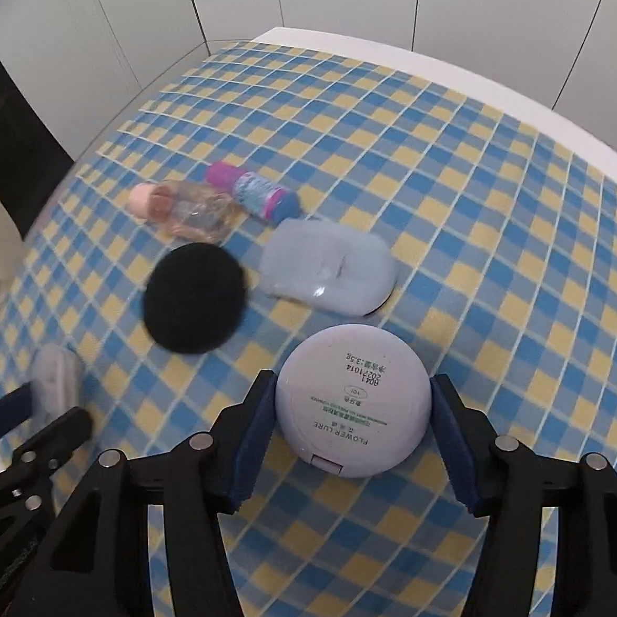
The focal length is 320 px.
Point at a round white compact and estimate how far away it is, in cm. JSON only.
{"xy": [353, 392], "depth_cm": 10.9}
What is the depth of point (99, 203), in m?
0.18
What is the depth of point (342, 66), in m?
0.22
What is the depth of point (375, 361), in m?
0.11
